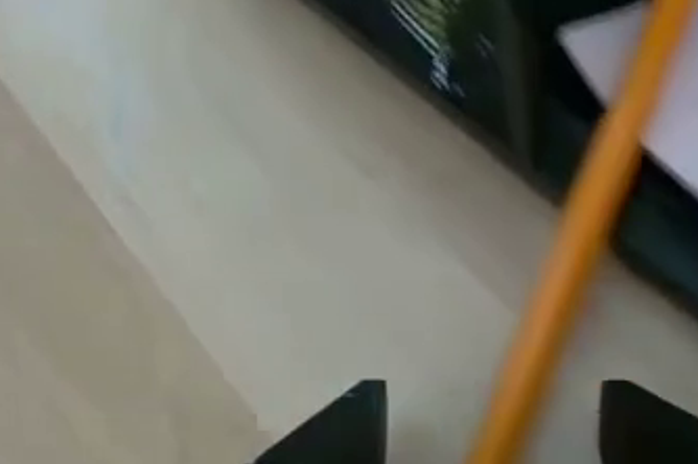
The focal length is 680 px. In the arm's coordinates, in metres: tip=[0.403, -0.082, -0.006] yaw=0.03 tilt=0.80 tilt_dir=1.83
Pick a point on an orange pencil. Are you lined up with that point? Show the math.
Orange pencil: at (561, 279)
Where the gripper would land, going straight down: (492, 404)
Offset right in the picture: about 0.013 m
Offset up in the picture: about 0.019 m
Picture right, in the arm's axes = (cos(yaw), sin(yaw)) = (cos(0.03), sin(0.03)) = (1.000, 0.030)
Picture up, in the arm's axes = (-sin(yaw), cos(yaw)) = (-0.030, 1.000)
Move = offset right * picture right + offset up * picture up = 0.013 * (1.000, 0.030) + 0.019 * (-0.030, 1.000) = (0.012, 0.019) m
Goal = tip + move = (0.403, -0.082) + (0.012, 0.019) = (0.415, -0.063) m
Distance to move = sqrt(0.012^2 + 0.019^2) = 0.022 m
Lined up (within 0.02 m)? 0.022 >= 0.02, so no
